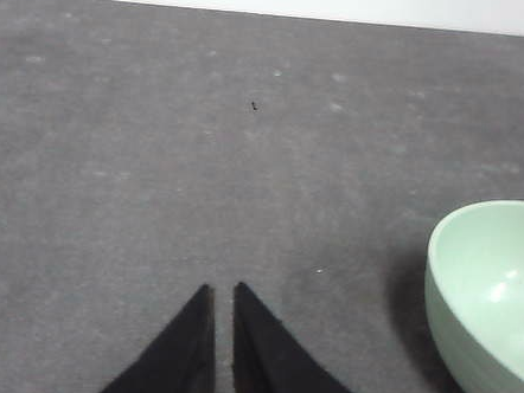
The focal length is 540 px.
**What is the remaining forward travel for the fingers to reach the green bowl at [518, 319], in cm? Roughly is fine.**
Roughly 13 centimetres ahead of the tips.

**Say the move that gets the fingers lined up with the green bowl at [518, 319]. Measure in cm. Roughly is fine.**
15 centimetres to the right and 10 centimetres down, roughly.

